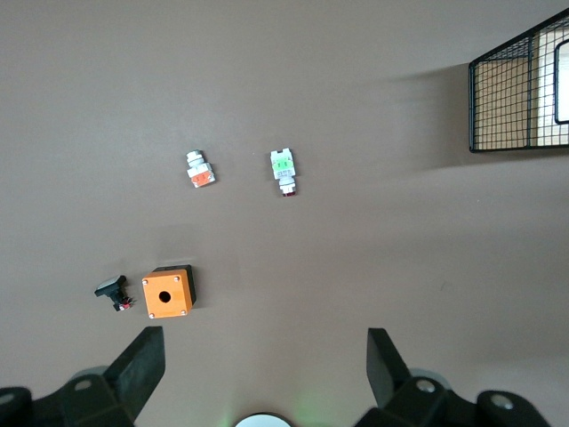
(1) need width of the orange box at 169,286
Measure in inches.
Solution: About 3.4 in
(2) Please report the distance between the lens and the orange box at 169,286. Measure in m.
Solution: About 0.609 m
